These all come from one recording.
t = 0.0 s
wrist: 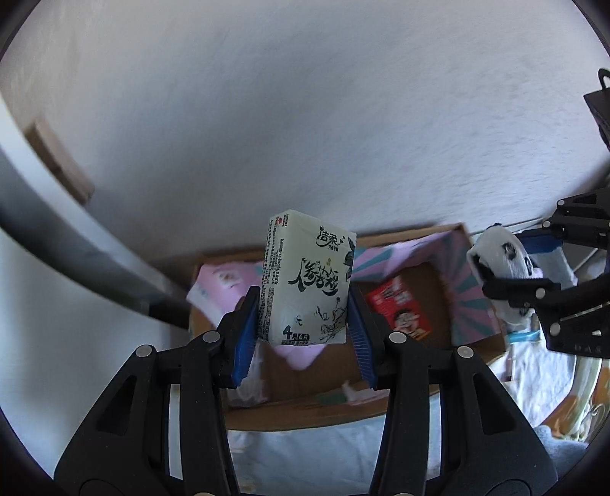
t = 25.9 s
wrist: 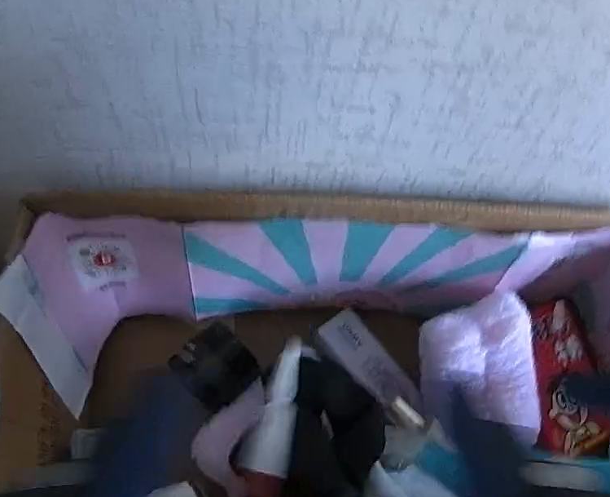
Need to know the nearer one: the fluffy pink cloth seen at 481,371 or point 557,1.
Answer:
Pretty sure it's point 557,1.
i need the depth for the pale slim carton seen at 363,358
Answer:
The depth is 207 mm.
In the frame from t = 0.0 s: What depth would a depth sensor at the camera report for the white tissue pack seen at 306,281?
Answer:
The camera is 101 mm from the white tissue pack seen at 306,281.
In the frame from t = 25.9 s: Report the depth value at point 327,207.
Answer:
Approximately 164 mm.
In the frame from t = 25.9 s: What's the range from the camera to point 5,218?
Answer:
Approximately 173 mm.
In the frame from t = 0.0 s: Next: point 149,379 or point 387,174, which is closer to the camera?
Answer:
Point 149,379 sits closer.
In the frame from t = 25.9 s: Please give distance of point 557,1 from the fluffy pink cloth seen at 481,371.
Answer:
roughly 136 mm
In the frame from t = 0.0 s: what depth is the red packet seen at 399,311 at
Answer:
Roughly 243 mm.
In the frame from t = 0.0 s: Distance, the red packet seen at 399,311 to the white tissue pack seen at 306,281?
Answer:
~187 mm
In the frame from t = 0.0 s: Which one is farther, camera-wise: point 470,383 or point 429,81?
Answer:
Point 429,81, I'd say.
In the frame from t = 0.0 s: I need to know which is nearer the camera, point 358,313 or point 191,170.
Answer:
I'd say point 358,313.
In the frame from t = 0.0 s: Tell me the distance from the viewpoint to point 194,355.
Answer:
I'd say 64 mm.
